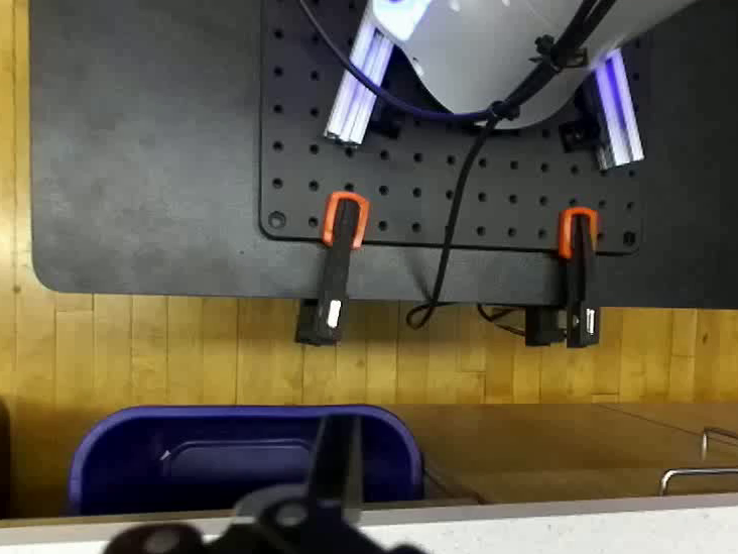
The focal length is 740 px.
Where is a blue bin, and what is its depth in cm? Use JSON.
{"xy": [168, 457], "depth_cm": 104.7}
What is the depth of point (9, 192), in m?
1.133
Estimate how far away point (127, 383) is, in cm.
120.4
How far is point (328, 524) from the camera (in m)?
0.114
